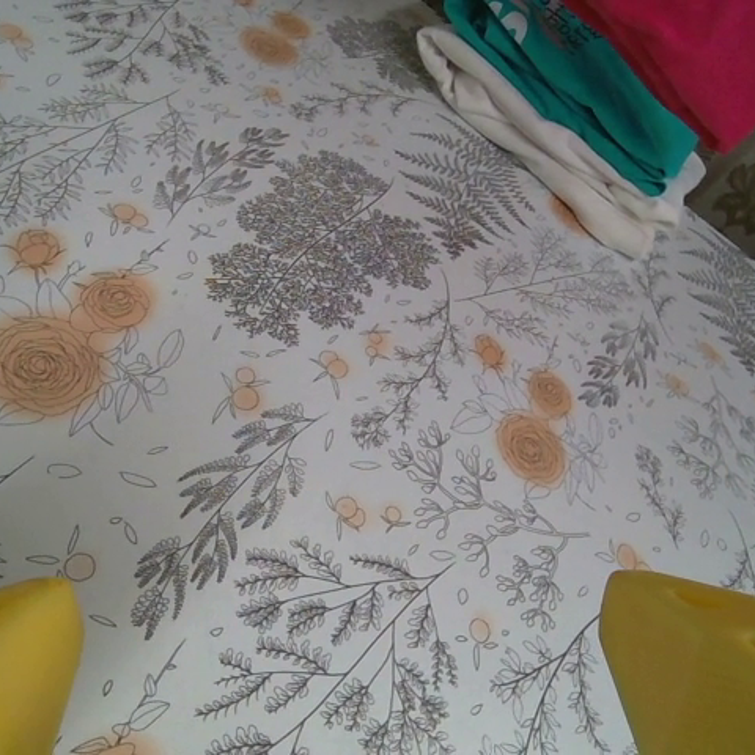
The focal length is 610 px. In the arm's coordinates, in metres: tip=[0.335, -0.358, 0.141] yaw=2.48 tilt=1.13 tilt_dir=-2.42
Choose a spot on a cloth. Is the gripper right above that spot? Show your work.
Cloth: at (617, 213)
Where the gripper would land: (198, 715)
Error right in the image ≈ 0.243 m
Error up in the image ≈ 0.312 m
Image right, in the arm's axes = (cos(yaw), sin(yaw)) = (cos(2.48), sin(2.48)) = (-0.789, 0.614)
Image up, in the arm's axes = (-sin(yaw), cos(yaw)) = (-0.614, -0.789)
Move = error right × image right + error up × image up = 0.243 × (-0.789, 0.614) + 0.312 × (-0.614, -0.789) = (-0.383, -0.097) m
Goal = tip + move = (0.335, -0.358) + (-0.383, -0.097) = (-0.048, -0.455) m
Length of the move = √((-0.383)² + (-0.097)²) = 0.395 m
Lined up (within 0.02 m)? 0.395 ≥ 0.02, so no
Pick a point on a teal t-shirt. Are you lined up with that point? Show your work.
Teal t-shirt: at (565, 69)
Where the gripper would land: (198, 715)
Error right in the image ≈ 0.181 m
Error up in the image ≈ 0.377 m
Image right, in the arm's axes = (cos(yaw), sin(yaw)) = (cos(2.48), sin(2.48)) = (-0.789, 0.614)
Image up, in the arm's axes = (-sin(yaw), cos(yaw)) = (-0.614, -0.789)
Move = error right × image right + error up × image up = 0.181 × (-0.789, 0.614) + 0.377 × (-0.614, -0.789) = (-0.374, -0.186) m
Goal = tip + move = (0.335, -0.358) + (-0.374, -0.186) = (-0.039, -0.544) m
Length of the move = √((-0.374)² + (-0.186)²) = 0.418 m
Lined up (within 0.02 m)? 0.418 ≥ 0.02, so no
